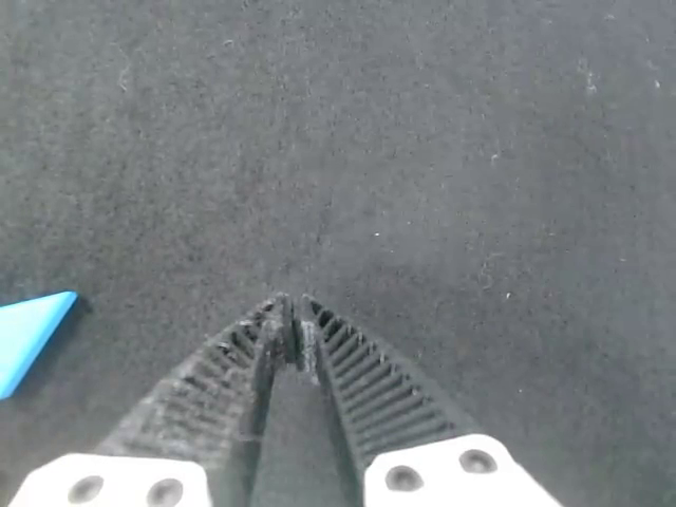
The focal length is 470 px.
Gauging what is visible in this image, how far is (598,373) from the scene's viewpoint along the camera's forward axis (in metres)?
0.164

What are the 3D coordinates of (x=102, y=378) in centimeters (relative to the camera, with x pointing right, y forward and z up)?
(-7.2, 14.1, -3.7)

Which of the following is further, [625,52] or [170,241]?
[625,52]

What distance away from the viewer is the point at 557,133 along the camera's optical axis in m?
0.174

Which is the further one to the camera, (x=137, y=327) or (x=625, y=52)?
(x=625, y=52)

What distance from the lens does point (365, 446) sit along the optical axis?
0.271 ft

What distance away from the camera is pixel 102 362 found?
0.465 feet

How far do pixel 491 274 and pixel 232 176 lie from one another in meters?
0.093

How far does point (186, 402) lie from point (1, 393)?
3.04 inches

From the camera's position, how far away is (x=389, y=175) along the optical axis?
0.534ft

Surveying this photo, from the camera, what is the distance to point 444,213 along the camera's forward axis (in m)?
0.164

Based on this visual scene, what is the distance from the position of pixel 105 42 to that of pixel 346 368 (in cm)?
13.3

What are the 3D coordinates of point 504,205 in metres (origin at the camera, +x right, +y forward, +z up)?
(0.055, 0.167, 0.017)

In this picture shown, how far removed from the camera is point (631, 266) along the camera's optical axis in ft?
0.561

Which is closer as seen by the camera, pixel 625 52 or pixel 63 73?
pixel 63 73

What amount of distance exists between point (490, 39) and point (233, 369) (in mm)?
148

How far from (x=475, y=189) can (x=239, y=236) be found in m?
0.082

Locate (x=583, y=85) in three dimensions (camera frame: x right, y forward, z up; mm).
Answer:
(88, 178, 63)

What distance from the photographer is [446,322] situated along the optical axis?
0.521 ft

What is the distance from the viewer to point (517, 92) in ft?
0.570

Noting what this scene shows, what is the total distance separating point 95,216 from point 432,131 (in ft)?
0.373
